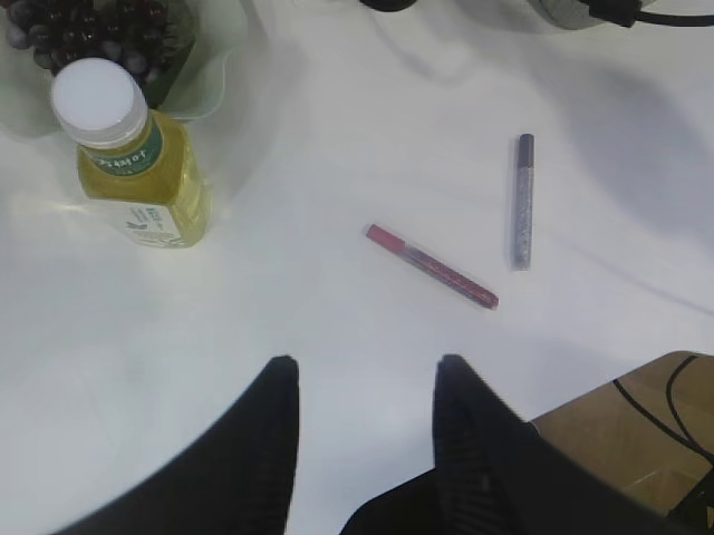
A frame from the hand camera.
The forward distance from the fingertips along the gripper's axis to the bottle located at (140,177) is 0.209 m.
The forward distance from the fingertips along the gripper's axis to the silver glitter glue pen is 0.404 m.
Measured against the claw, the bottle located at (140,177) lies left.
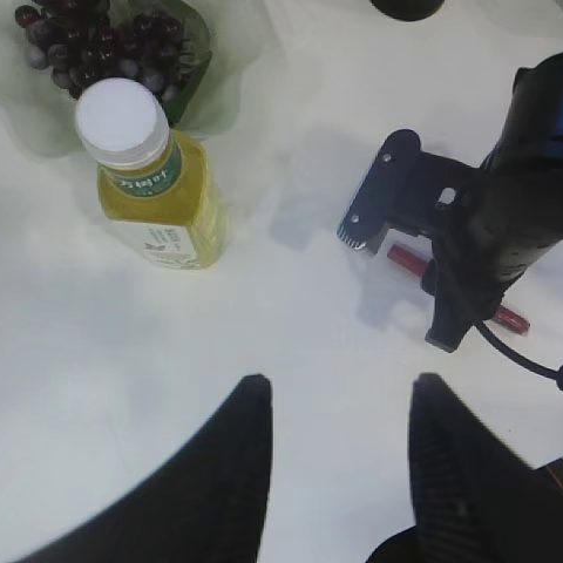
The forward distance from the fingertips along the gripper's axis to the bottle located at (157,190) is 0.210 m.
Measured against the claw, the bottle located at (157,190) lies left.
